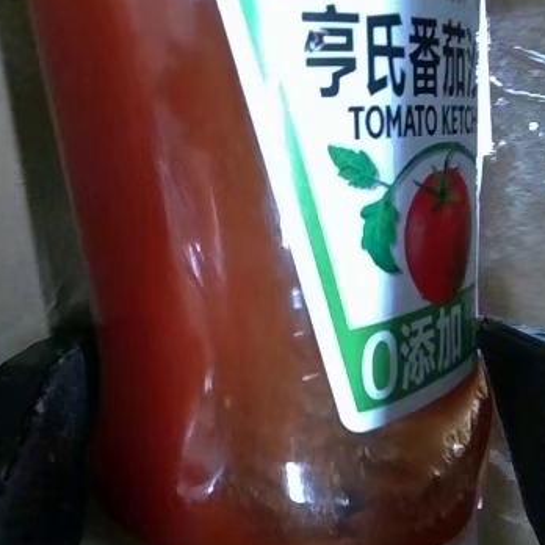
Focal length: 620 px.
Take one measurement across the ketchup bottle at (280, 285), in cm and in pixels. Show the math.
Actual size ≈ 5.3 cm
Edge pixels: (93, 290), (476, 280)
Apparent size = √((476 − 93)² + (290 − 280)²) = 383 px
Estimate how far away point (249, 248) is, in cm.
7.2
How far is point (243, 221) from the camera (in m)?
0.071
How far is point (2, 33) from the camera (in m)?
0.086
